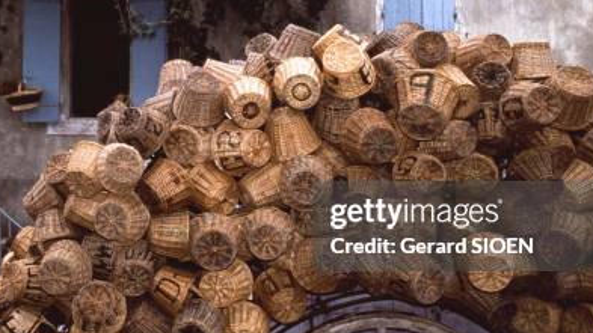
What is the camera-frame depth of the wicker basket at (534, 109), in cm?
271.3
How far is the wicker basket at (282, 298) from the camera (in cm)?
283.2
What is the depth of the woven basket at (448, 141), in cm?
274.8
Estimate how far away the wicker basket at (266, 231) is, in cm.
273.2
